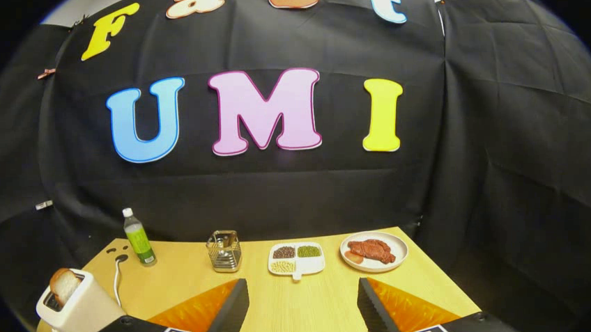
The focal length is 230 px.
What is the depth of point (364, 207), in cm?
86.4
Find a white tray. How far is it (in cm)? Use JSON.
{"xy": [308, 264], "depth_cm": 60.2}
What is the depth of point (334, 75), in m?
0.680
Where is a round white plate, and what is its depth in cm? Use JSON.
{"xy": [373, 266], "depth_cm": 58.3}
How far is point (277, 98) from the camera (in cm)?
67.6
